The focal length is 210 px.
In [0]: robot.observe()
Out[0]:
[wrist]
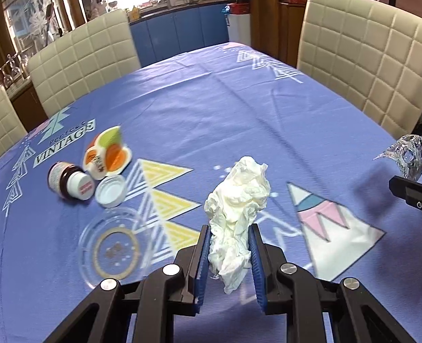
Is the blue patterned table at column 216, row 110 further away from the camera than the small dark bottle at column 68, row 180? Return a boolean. True
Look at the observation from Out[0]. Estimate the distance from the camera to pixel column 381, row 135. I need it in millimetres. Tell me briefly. 218 millimetres.
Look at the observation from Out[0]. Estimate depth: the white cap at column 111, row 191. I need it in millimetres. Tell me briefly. About 218 millimetres.
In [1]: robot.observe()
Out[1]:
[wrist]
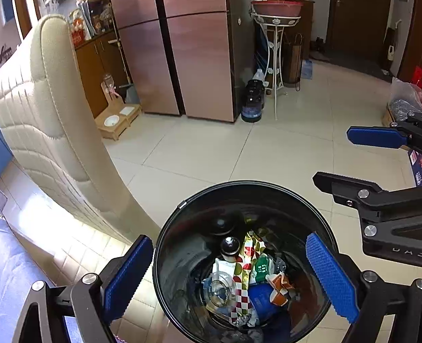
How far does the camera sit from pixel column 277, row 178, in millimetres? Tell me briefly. Depth: 1107 millimetres.
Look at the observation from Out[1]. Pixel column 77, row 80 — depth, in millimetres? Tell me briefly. Around 165 millimetres.
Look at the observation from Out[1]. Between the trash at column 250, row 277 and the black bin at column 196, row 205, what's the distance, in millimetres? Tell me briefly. Roughly 181 millimetres.
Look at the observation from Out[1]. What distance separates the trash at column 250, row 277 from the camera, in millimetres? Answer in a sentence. The camera is 335 millimetres from the trash at column 250, row 277.
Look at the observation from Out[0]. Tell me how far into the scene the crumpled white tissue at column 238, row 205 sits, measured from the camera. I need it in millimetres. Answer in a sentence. The depth is 112 millimetres.
